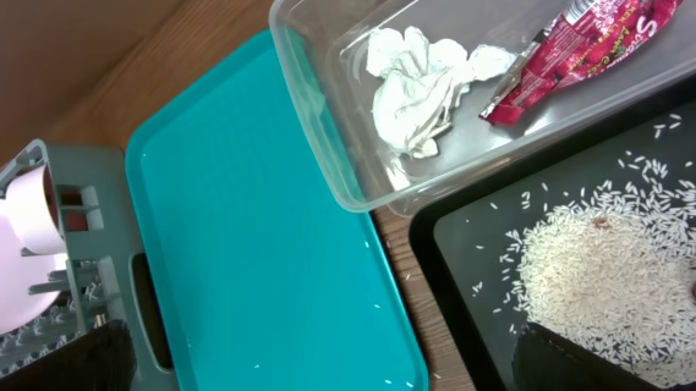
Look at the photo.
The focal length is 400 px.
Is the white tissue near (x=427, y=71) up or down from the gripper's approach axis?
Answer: Go up.
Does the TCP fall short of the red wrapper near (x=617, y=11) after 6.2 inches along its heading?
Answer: Yes.
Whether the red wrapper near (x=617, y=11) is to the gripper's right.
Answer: Yes.
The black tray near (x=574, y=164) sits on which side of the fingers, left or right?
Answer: Easy: right.
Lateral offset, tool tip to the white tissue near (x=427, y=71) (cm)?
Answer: Around 8.7 centimetres right.
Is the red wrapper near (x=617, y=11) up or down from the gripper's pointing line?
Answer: You'd move up.
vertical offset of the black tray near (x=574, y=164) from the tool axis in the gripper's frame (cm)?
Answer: You'd move 2.9 centimetres down.
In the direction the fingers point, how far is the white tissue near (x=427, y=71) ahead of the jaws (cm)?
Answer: The white tissue near (x=427, y=71): 27.6 centimetres.
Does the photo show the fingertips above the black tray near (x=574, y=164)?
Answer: No.
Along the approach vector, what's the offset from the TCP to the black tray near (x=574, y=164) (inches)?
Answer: Around 8.2 inches forward.
